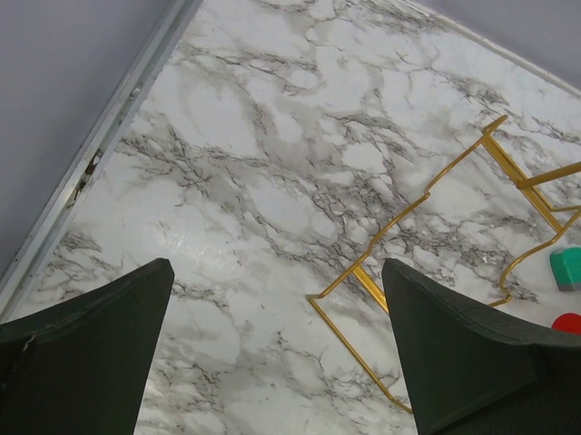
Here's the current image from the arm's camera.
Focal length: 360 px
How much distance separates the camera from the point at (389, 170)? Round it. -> 45 cm
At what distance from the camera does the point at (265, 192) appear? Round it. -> 41 cm
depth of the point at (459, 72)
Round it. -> 50 cm
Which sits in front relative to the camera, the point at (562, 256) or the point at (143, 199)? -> The point at (143, 199)
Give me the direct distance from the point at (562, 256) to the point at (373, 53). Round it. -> 37 cm
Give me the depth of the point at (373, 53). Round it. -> 48 cm
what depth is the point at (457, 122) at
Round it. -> 49 cm
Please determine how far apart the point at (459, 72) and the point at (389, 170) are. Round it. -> 20 cm
